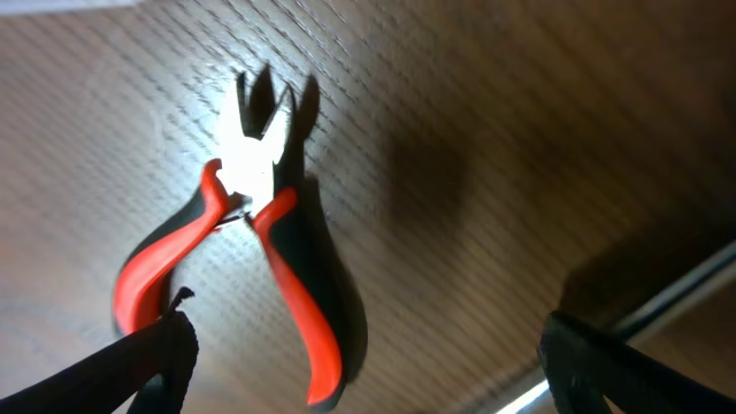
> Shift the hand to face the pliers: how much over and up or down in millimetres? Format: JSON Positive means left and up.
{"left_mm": 29, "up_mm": 40}
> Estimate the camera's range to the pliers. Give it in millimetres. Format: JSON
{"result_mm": 92}
